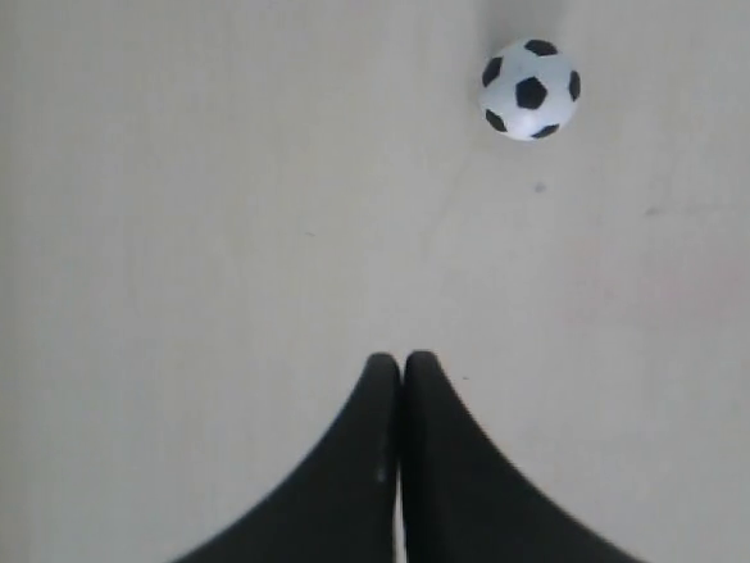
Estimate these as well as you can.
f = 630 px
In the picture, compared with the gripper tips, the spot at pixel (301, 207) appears higher.
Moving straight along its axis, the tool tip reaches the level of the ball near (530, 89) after 4.2 inches.
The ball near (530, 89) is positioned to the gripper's right.
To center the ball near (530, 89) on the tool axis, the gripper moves 1.6 inches right and 1.7 inches up.
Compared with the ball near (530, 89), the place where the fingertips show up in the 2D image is lower.
